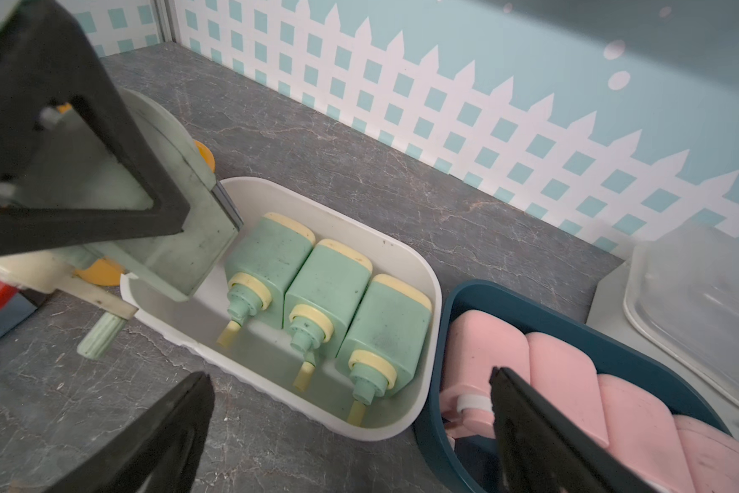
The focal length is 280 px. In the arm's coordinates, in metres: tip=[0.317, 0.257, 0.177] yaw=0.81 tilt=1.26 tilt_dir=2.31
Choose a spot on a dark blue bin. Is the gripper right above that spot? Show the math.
Dark blue bin: pixel (524, 314)
Where the gripper would land: (305, 471)
Gap right in the image ≈ 0.197 m
Gap up in the image ≈ 0.113 m
Image right, in the arm's axes = (cos(yaw), sin(yaw)) = (cos(0.81), sin(0.81)) = (0.689, 0.724)
Image up, in the arm's axes = (-sin(yaw), cos(yaw)) = (-0.724, 0.689)
Move = gap right × image right + gap up × image up = 0.197 × (0.689, 0.724) + 0.113 × (-0.724, 0.689) = (0.054, 0.220) m
New position = tip + move = (0.317, 0.257) + (0.054, 0.220) = (0.371, 0.477) m
Distance to move = √(0.054² + 0.220²) = 0.227 m
Lined up (within 0.02 m)? 0.227 ≥ 0.02, so no
